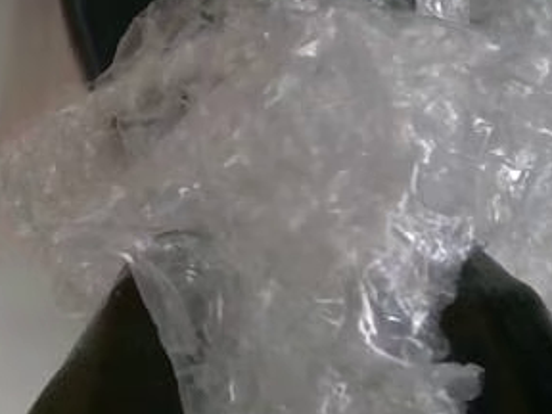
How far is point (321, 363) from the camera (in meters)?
0.074

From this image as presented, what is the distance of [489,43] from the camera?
10.6 centimetres

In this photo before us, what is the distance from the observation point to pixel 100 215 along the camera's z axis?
3.59 inches

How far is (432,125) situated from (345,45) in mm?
15

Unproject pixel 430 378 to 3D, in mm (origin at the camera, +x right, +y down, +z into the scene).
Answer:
(14, 16, 74)

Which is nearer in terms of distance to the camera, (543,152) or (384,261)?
(384,261)

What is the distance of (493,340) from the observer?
0.240ft

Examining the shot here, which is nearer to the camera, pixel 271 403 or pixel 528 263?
pixel 271 403

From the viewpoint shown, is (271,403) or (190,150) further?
(190,150)

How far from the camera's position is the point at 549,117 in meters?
0.105

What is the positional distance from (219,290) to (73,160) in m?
0.046

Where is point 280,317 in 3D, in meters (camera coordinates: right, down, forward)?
(0.000, 0.011, 0.077)

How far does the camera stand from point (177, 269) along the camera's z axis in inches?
3.20

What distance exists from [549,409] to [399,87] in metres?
0.044

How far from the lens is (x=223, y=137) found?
9.4 cm

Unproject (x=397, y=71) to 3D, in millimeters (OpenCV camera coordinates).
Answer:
(15, -17, 97)

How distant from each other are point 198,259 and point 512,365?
33mm

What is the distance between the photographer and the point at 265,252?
0.269ft

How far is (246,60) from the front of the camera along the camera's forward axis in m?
0.101
